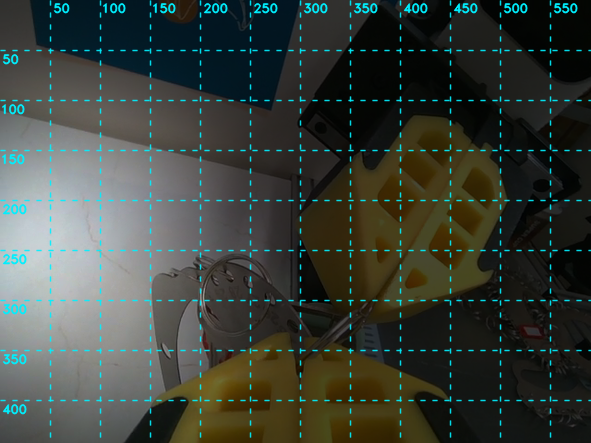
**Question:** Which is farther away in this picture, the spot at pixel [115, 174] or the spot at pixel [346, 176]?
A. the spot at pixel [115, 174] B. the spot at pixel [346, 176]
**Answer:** A

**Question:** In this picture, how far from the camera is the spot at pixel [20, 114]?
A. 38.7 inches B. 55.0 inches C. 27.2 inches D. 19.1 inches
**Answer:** C

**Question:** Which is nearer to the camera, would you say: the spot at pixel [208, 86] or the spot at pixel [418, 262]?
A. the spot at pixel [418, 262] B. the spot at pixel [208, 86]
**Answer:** A

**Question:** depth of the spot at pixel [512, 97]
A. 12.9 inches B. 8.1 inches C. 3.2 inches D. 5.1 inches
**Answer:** D

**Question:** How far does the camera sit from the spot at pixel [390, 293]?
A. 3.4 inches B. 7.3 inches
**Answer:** A

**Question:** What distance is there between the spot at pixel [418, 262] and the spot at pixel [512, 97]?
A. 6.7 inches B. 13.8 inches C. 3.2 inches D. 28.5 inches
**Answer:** C

